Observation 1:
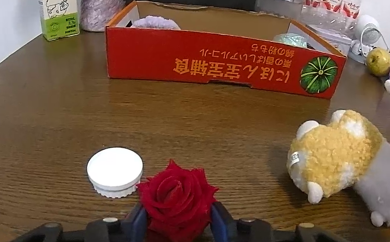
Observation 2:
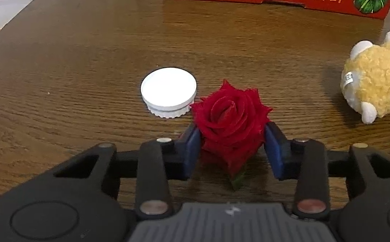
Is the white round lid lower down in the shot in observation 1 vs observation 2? yes
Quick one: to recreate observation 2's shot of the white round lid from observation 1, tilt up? no
